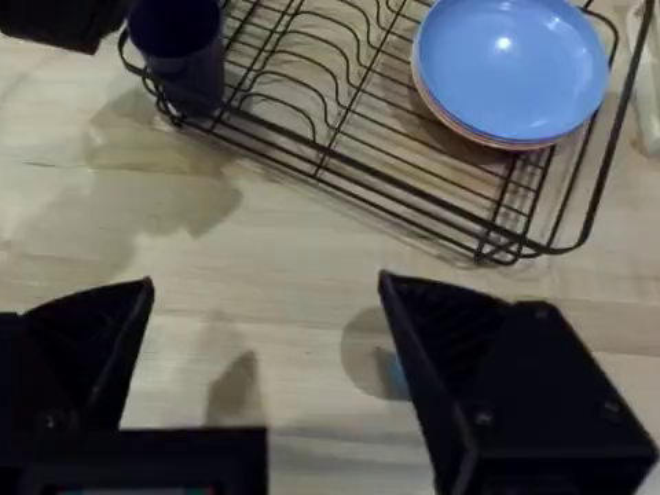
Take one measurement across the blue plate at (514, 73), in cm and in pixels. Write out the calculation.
Real span: about 17.6 cm
Opposite edges: (418, 70), (608, 70)
Span in pixels = 608 - 418 = 190 px
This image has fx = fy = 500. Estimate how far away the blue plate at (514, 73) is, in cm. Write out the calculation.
Distance from the camera = focal length * real span / span in pixels = 500 * 17.6 / 190 = 46.3 cm
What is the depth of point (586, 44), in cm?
48.0
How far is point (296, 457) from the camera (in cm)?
39.9
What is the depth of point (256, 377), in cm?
42.0
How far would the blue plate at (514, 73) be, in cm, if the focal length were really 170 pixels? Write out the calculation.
Distance from the camera = focal length * real span / span in pixels = 170 * 17.6 / 190 = 15.7 cm
